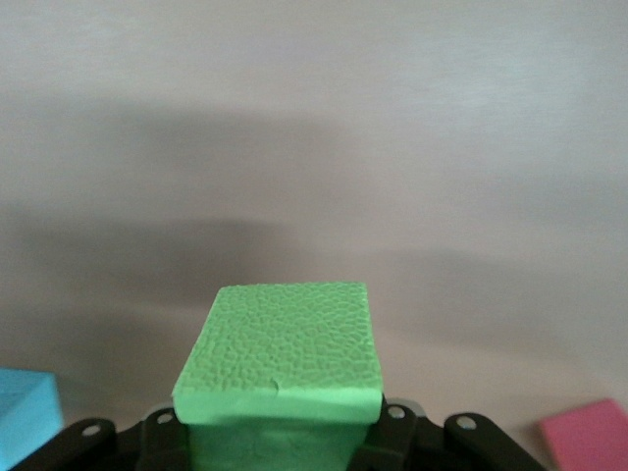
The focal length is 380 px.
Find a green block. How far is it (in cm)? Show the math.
Position in the image: (282, 350)
Endpoints: (191, 355), (375, 353)
Size in pixels = sqrt((375 - 191)^2 + (355 - 353)^2) = 184 px
Actual size: about 6.0 cm
Depth = focal length * actual size / size in pixels = 380 * 6.0 / 184 = 12.4 cm
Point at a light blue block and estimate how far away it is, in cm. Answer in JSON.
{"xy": [31, 419], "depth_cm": 31.3}
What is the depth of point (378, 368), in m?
0.115
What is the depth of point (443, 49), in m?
0.234
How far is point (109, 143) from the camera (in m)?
0.263
